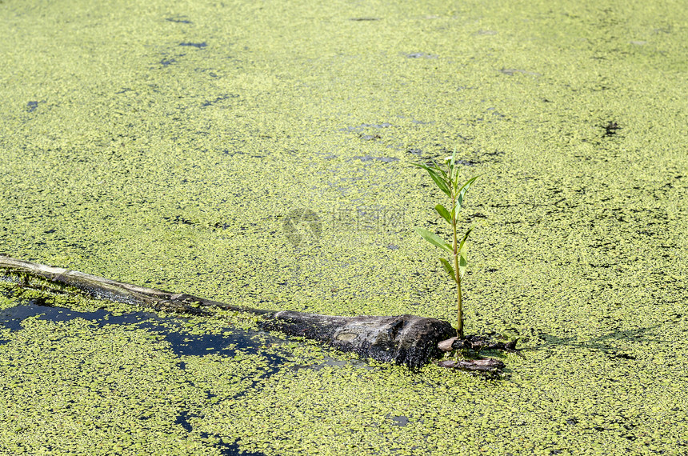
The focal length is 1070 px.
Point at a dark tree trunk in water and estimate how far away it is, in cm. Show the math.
Location: (370, 334)
Edge pixels: (262, 322), (454, 333)
Span in pixels = sqrt((454 - 262)^2 + (333 - 322)^2) = 192 px
Physical span ≈ 39.7 cm
Depth = focal length * physical span / span in pixels = 1070 * 39.7 / 192 = 221.2 cm
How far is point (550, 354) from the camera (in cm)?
221.2
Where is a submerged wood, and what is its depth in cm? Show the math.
Location: (310, 326)
Edge pixels: (0, 268), (454, 332)
Span in pixels = sqrt((454 - 0)^2 + (332 - 268)^2) = 458 px
Physical span ≈ 96.5 cm
Depth = focal length * physical span / span in pixels = 1070 * 96.5 / 458 = 225.4 cm
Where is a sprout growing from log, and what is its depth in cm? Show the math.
Location: (450, 218)
Edge pixels: (446, 158), (460, 338)
Span in pixels = sqrt((460 - 446)^2 + (338 - 158)^2) = 181 px
Physical span ≈ 37.3 cm
Depth = focal length * physical span / span in pixels = 1070 * 37.3 / 181 = 220.5 cm
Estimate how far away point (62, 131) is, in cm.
329.3
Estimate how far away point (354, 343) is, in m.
2.23
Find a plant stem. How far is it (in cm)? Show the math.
Location: (458, 276)
Edge pixels: (453, 188), (461, 337)
Span in pixels = sqrt((461 - 453)^2 + (337 - 188)^2) = 149 px
Physical span ≈ 30.6 cm
Depth = focal length * physical span / span in pixels = 1070 * 30.6 / 149 = 219.7 cm
